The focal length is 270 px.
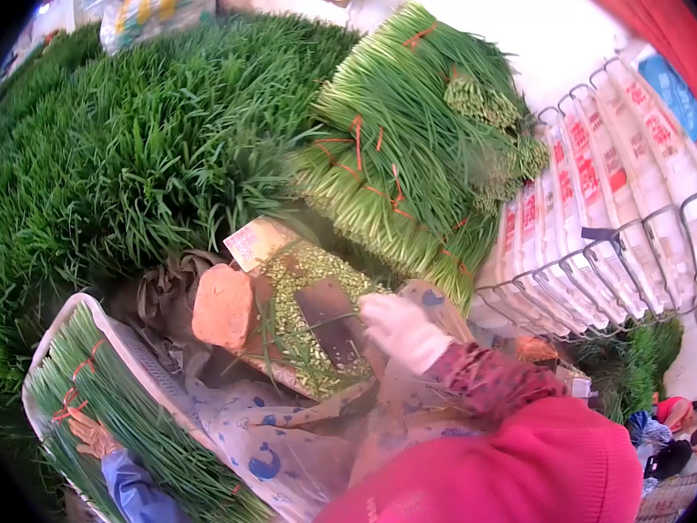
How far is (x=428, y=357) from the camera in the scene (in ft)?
1.211

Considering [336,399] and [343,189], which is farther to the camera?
[343,189]

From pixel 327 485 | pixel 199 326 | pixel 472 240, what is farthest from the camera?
pixel 472 240

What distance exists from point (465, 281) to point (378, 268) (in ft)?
0.920

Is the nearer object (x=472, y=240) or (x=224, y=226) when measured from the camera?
(x=224, y=226)

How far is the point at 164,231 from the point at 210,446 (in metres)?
0.468

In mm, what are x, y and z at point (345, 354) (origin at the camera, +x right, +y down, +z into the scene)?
(-8, 202, 560)

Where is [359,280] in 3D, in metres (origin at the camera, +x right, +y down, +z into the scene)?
(0.026, 0.044, 0.631)

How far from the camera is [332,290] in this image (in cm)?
60.8

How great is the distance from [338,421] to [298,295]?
0.292 m

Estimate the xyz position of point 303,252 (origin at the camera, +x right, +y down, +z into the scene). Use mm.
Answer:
(-105, -21, 622)

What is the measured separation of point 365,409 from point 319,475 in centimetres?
21.3

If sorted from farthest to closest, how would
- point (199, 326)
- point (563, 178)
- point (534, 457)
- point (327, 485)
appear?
point (563, 178)
point (199, 326)
point (327, 485)
point (534, 457)

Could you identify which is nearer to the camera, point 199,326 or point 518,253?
point 199,326

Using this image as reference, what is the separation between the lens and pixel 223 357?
0.651 metres

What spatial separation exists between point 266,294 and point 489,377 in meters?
0.469

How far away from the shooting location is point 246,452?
0.952ft

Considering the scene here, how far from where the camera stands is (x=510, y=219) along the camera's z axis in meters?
0.779

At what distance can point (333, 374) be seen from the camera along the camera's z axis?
1.773ft

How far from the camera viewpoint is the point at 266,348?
0.526 metres

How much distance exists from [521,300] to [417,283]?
413 mm

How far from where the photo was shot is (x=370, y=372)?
556 millimetres

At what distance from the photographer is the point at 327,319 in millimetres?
582
